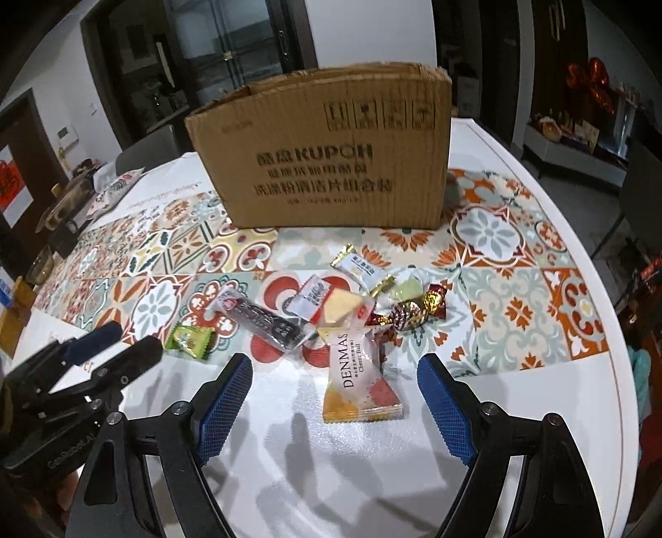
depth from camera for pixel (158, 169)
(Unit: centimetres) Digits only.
61.4

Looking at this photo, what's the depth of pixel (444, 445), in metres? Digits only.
0.127

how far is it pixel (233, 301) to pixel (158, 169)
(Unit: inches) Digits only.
29.3

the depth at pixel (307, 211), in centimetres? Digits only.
24.8

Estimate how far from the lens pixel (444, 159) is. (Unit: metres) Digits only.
0.173

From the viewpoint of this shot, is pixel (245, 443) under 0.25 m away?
yes

